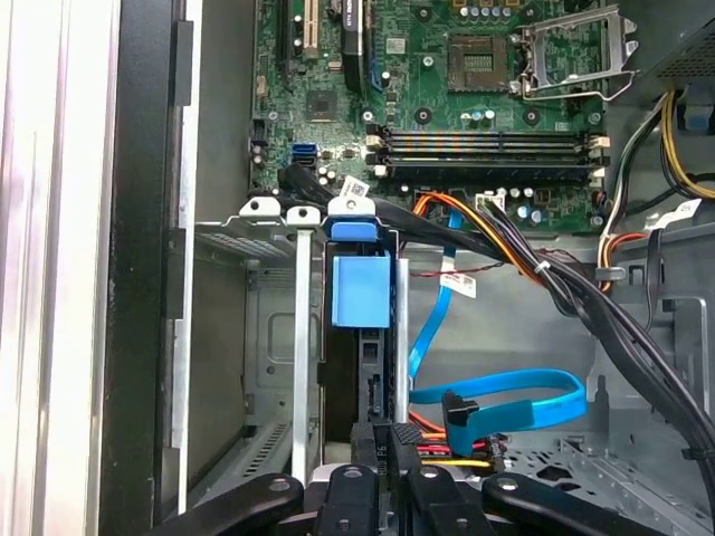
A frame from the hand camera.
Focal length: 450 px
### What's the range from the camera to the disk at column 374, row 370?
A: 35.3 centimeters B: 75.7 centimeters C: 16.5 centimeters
C

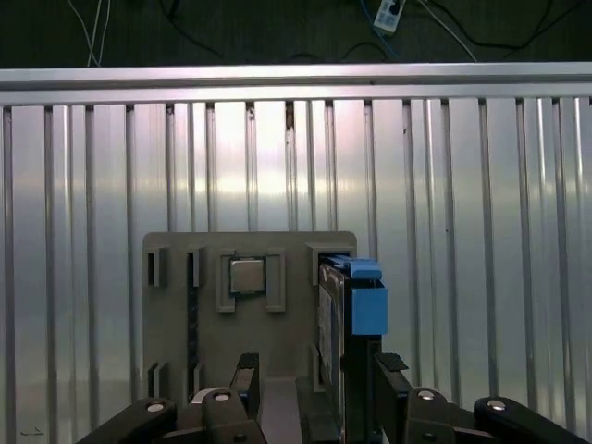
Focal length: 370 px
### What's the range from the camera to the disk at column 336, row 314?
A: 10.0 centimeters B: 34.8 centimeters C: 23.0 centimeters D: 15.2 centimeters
C

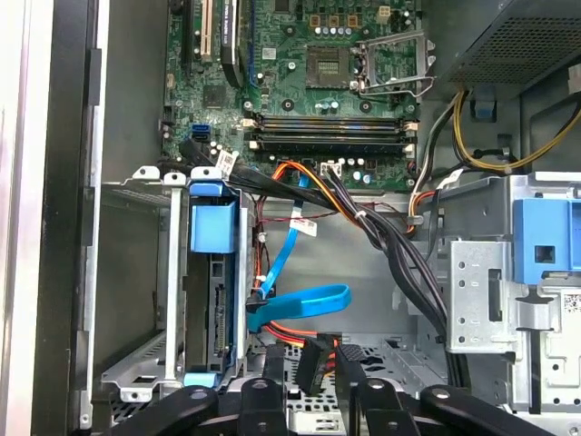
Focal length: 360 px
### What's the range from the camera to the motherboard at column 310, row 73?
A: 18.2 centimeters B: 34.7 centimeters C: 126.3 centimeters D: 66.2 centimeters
B

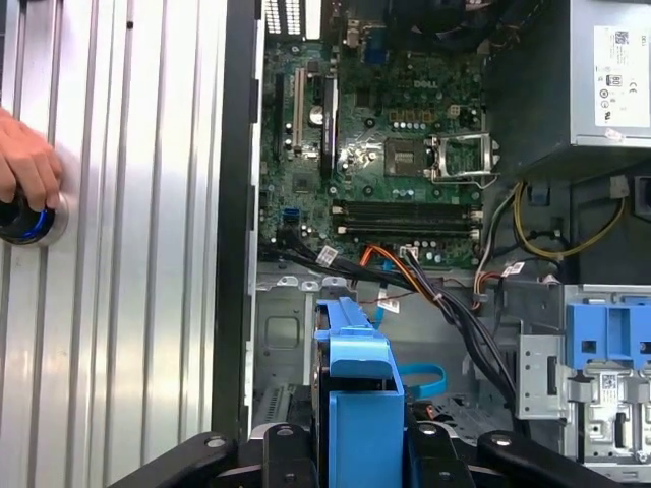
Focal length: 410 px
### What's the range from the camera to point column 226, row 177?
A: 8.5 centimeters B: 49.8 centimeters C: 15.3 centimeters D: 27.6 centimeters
D

